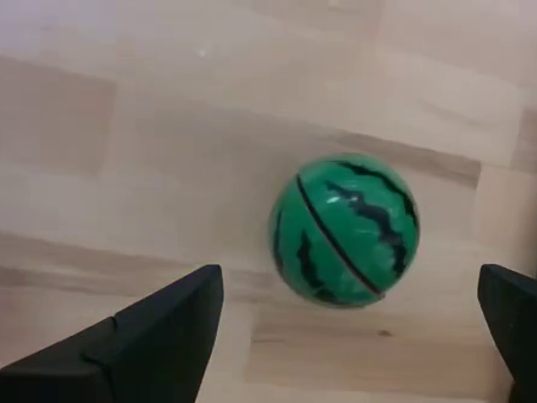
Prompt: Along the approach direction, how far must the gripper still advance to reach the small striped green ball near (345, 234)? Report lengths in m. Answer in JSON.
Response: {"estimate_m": 0.029}

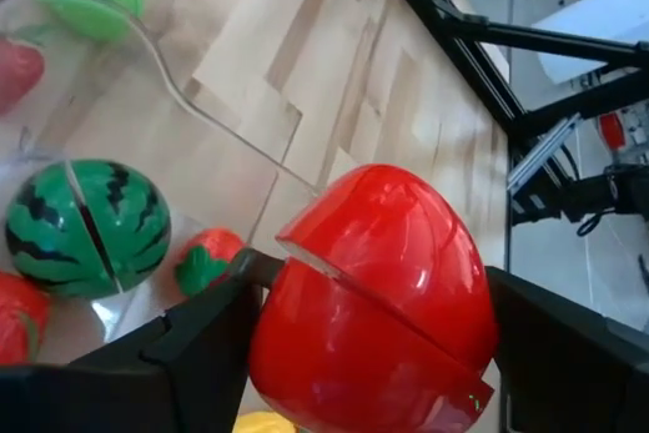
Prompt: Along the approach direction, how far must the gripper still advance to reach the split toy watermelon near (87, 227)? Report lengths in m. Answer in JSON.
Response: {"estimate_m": 0.049}

